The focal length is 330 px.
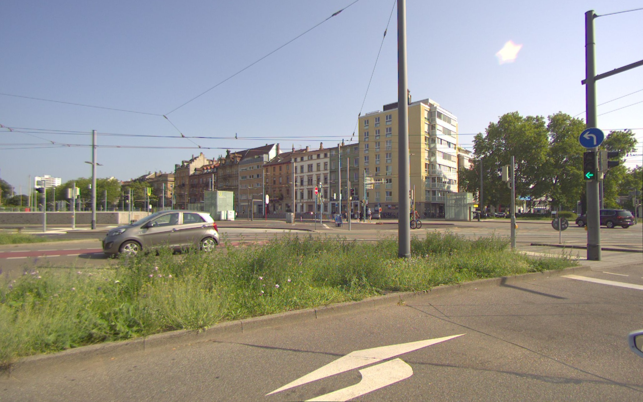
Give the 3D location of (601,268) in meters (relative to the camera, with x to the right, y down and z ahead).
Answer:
(6.87, 1.53, 8.14)

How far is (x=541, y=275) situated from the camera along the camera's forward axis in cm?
728

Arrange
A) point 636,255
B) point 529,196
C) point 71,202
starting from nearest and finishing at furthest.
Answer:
point 636,255 < point 71,202 < point 529,196

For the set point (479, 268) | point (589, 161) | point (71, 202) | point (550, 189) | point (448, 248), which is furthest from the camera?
point (589, 161)

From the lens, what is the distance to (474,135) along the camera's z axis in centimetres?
6899

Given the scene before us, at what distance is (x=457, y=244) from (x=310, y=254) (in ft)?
14.6

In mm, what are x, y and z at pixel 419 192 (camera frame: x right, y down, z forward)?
(19495, -2105, 67359)

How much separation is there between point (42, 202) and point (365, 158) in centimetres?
6169

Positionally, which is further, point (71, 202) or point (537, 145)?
point (537, 145)

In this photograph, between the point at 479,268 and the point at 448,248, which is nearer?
the point at 479,268

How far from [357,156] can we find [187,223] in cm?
6843

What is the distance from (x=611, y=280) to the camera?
265 inches

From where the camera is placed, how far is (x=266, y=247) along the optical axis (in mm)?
6244

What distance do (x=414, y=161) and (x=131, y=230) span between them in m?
63.4

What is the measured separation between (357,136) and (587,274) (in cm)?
7234

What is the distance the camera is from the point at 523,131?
56819 millimetres

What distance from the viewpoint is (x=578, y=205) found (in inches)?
2749

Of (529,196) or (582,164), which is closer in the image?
(582,164)

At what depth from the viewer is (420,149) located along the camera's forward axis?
68.2 metres

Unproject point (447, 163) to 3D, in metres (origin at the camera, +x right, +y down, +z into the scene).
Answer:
(27.99, -8.77, 74.88)

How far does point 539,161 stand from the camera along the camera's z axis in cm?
5935

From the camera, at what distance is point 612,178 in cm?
6212

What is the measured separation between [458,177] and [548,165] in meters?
15.3
